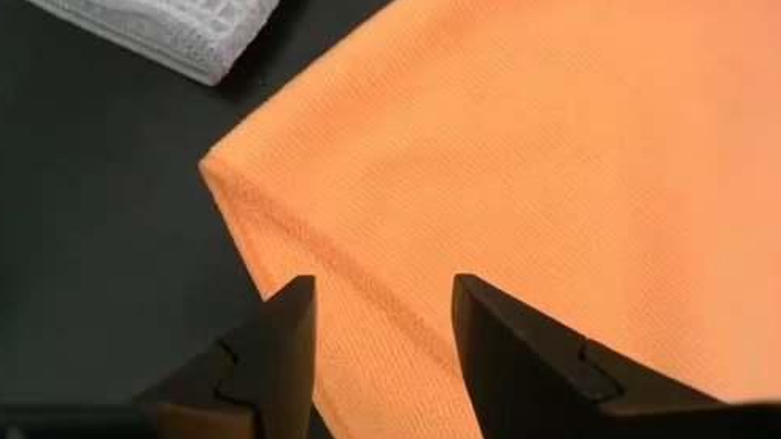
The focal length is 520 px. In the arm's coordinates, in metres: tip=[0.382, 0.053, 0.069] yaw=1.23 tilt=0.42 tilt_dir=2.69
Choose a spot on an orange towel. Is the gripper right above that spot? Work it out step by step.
Orange towel: pixel (563, 134)
Where the gripper would land: (364, 284)
Error right in the picture ≈ 0.071 m
Error up in the picture ≈ 0.051 m
Picture right, in the arm's axes = (cos(yaw), sin(yaw)) = (cos(1.23), sin(1.23)) = (0.334, 0.942)
Picture up, in the arm's axes = (-sin(yaw), cos(yaw)) = (-0.942, 0.334)
Move = error right · picture right + error up · picture up = 0.071 · (0.334, 0.942) + 0.051 · (-0.942, 0.334) = (-0.024, 0.084) m
Target = tip + move = (0.382, 0.053) + (-0.024, 0.084) = (0.358, 0.137) m
Distance to move = √((-0.024)² + 0.084²) = 0.087 m
Lined up (within 0.02 m)? 0.087 ≥ 0.02, so no
